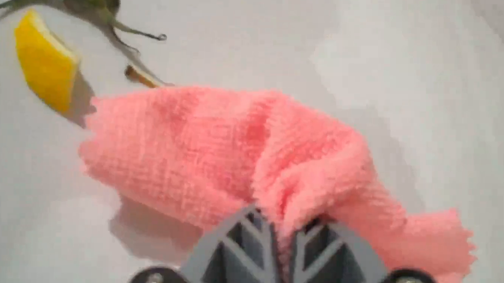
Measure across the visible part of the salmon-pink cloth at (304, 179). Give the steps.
Actual size ≈ 12.9 cm
Opposite edges: (89, 115), (462, 226)
Apparent size = sqrt((462 - 89)^2 + (226 - 115)^2) = 389 px
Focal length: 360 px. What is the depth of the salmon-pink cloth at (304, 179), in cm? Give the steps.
Distance from the camera = focal length * actual size / apparent size = 360 * 12.9 / 389 = 11.9 cm
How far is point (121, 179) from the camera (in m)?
0.101
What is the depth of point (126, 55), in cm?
13.0
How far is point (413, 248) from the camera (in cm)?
12.0
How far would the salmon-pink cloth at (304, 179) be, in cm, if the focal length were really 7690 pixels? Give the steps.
Distance from the camera = focal length * actual size / apparent size = 7690 * 12.9 / 389 = 255.0 cm
